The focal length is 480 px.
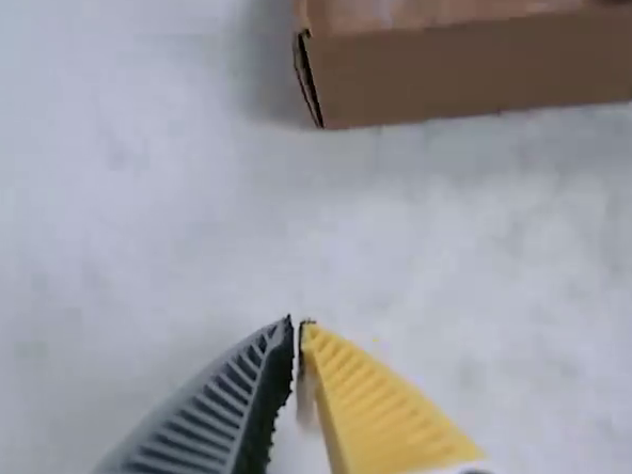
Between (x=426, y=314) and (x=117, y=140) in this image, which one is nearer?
(x=426, y=314)

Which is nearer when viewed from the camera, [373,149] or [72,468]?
[72,468]

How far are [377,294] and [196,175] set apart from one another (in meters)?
0.091

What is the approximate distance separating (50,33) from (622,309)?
0.941ft

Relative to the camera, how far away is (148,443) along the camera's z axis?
0.084 m

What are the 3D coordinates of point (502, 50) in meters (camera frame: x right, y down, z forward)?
(0.061, -0.061, 0.159)

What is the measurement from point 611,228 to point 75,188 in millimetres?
210

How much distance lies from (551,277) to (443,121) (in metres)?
0.074

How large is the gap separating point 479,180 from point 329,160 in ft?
0.194

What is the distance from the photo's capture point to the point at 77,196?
0.206m

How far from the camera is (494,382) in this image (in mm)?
151

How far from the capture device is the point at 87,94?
0.231 m

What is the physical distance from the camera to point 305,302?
0.172 m

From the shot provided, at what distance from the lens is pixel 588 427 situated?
0.466 feet

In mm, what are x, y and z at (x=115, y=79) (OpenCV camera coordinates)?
(-95, -75, 232)

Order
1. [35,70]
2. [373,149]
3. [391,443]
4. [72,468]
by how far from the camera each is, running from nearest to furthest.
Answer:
[391,443] → [72,468] → [373,149] → [35,70]

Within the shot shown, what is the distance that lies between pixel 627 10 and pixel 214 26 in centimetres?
17.6

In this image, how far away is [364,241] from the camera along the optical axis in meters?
0.178

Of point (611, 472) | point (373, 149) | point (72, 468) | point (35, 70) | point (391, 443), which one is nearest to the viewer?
point (391, 443)

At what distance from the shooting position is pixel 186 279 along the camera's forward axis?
0.182 meters

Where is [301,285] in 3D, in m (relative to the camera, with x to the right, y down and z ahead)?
(-0.005, 0.018, 0.175)

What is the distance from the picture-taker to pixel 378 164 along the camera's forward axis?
7.53 inches

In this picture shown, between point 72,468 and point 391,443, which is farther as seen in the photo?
point 72,468
